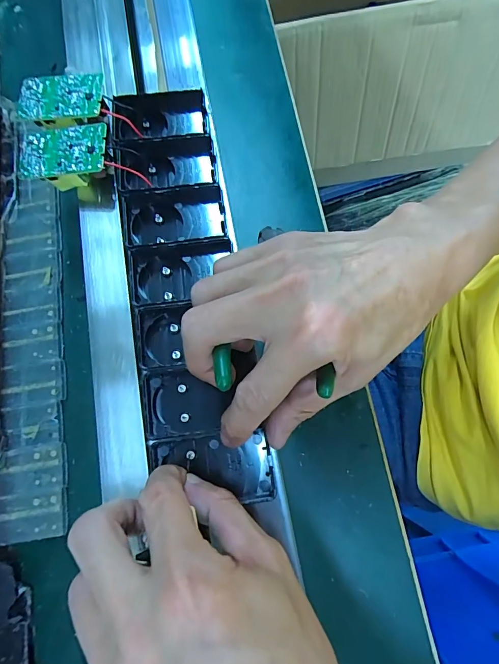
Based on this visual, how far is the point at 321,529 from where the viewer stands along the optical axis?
27.8cm

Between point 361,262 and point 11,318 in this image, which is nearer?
point 361,262

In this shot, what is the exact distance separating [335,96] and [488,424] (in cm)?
45.1

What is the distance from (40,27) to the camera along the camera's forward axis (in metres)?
0.397

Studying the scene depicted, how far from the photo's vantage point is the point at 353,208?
0.794 metres

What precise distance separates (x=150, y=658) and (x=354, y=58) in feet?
1.946

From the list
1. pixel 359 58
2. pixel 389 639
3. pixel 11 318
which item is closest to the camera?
pixel 389 639

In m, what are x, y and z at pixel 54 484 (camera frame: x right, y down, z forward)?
(-0.148, 0.117, 0.282)

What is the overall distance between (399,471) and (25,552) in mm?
361

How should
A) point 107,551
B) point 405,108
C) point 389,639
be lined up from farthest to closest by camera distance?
point 405,108 → point 389,639 → point 107,551

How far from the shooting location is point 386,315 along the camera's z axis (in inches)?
7.01

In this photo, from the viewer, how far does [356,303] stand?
0.171 m

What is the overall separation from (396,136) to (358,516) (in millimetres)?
544

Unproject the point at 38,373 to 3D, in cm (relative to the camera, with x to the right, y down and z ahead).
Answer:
(-17.2, 3.4, 30.1)

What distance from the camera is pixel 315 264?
7.18 inches

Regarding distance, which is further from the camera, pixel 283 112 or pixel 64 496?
pixel 283 112

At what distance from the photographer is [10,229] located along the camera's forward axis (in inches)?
13.06

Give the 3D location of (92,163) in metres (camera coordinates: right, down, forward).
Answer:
(-0.106, -0.114, 0.250)

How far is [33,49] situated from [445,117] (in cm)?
54.6

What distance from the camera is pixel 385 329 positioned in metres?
0.179

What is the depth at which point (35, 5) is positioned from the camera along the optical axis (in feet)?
1.328

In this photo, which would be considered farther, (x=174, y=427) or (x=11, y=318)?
(x=11, y=318)

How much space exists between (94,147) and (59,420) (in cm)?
20.6
